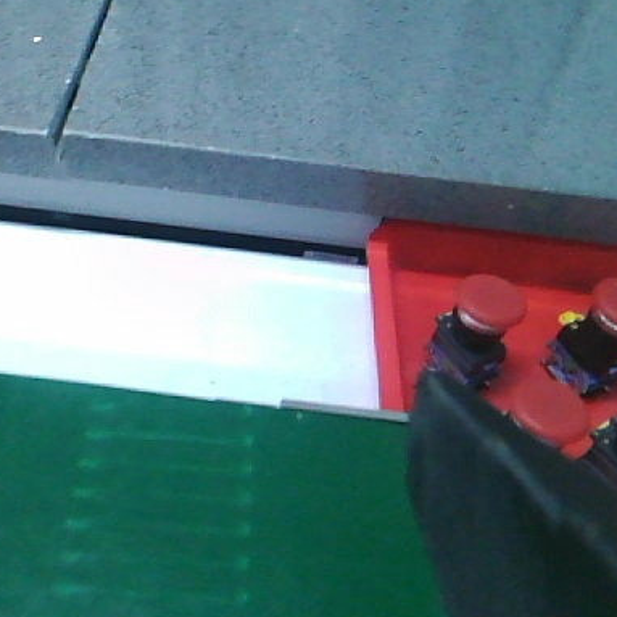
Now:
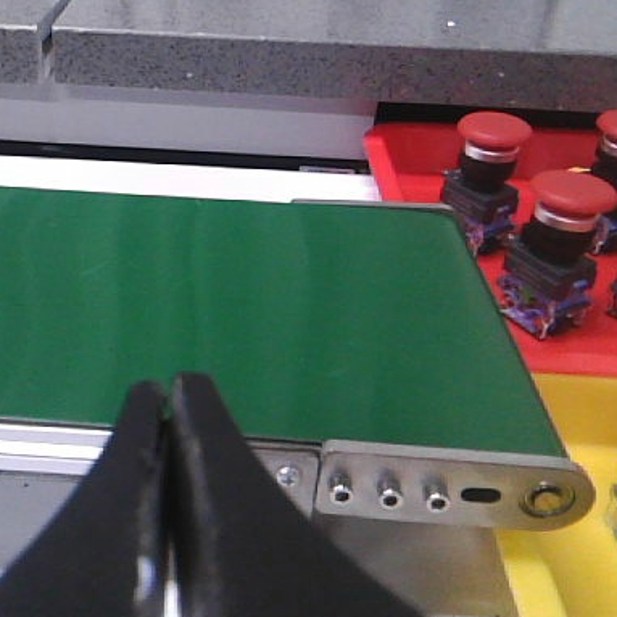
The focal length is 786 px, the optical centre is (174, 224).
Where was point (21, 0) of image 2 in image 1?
[33, 78]
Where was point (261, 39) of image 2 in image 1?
[272, 158]
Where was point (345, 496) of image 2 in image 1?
out of view
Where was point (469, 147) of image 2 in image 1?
[462, 313]
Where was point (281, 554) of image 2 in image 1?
on the gripper
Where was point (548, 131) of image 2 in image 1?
[551, 249]
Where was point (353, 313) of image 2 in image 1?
[323, 587]
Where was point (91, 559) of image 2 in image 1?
on the gripper
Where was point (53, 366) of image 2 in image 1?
out of view
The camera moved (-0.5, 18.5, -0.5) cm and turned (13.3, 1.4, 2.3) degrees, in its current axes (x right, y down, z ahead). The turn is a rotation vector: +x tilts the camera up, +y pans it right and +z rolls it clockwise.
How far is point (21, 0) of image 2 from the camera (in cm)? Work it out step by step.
In image 1: (33, 78)
Lens distortion: small
Without the rotation = (33, 78) rotated by (-13.3, -1.4, -2.3) degrees = (13, 268)
Parallax in y = 268 - 0 = 268 px
Pixels from centre = 268 - 224 = 44 px
Depth = (focal length * move down - pixels from centre * move ahead) / parallax = (786 * 18.5 - 44 * (-0.5)) / 268 = (14541 - (-22)) / 268 = 14563 / 268 = 54.3 cm
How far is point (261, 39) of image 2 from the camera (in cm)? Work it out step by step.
In image 1: (272, 158)
Lens distortion: small
Without the rotation = (272, 158) rotated by (-13.3, -1.4, -2.3) degrees = (254, 338)
Parallax in y = 338 - 39 = 299 px
Pixels from centre = 338 - 224 = 114 px
Depth = (focal length * move down - pixels from centre * move ahead) / parallax = (786 * 18.5 - 114 * (-0.5)) / 299 = (14541 - (-57)) / 299 = 14598 / 299 = 48.8 cm
